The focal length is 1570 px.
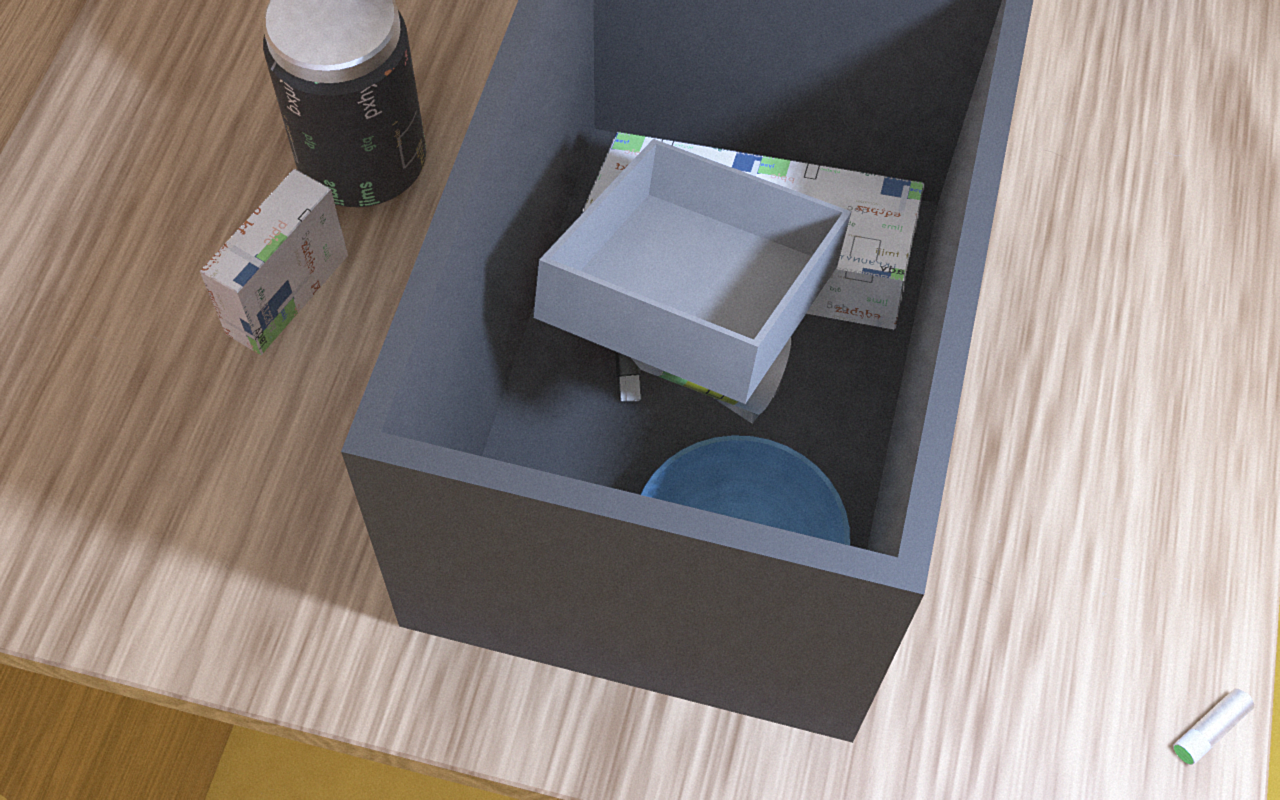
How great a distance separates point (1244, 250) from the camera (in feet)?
3.336

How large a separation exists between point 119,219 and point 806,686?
539 mm

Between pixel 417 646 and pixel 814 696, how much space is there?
22.6 cm

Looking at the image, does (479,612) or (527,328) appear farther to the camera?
(527,328)

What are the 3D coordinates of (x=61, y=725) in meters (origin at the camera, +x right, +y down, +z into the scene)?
(-0.492, 0.277, 1.336)

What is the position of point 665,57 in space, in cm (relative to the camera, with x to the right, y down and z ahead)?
(1.6, -21.2, 97.1)

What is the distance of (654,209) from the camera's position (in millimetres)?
888

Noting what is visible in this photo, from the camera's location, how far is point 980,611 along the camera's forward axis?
2.936 feet

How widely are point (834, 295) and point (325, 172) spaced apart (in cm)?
33.2

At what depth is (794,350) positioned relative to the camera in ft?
3.187

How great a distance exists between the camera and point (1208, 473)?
0.940 m

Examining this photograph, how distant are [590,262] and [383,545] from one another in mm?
189

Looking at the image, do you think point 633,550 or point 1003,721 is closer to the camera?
point 633,550

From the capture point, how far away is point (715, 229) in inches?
34.70

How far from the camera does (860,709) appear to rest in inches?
31.80

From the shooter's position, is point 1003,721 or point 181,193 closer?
point 1003,721

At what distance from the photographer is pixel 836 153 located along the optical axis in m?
1.009
